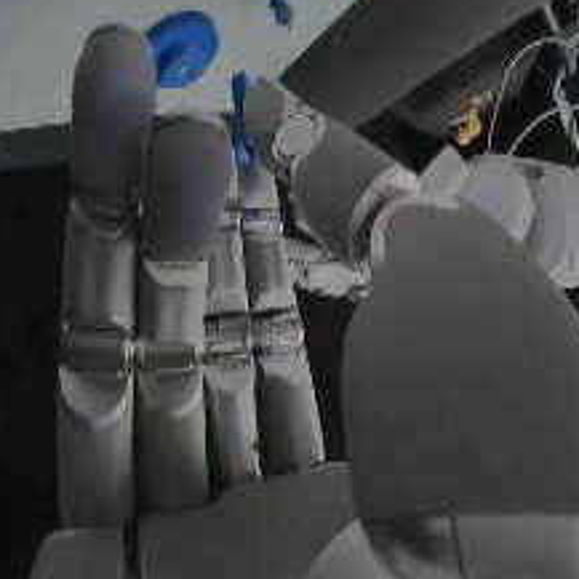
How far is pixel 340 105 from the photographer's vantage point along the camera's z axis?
56.6 centimetres

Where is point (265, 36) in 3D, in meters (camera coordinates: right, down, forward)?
(-0.023, -0.173, 0.277)

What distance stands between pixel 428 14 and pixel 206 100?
0.943 ft

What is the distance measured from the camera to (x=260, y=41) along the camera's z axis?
28.3 cm

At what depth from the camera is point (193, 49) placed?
21.8cm

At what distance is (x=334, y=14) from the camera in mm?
295

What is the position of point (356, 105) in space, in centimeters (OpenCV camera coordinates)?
(11.9, -26.7, 60.7)

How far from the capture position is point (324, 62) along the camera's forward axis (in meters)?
0.394

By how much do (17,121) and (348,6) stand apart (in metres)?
0.286

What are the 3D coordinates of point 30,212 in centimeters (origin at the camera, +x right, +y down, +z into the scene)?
(-42.1, -9.3, 49.4)

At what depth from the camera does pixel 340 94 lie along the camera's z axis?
51.6 cm

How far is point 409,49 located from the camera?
46.3cm

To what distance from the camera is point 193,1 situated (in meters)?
0.198

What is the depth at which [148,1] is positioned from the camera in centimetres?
18.0
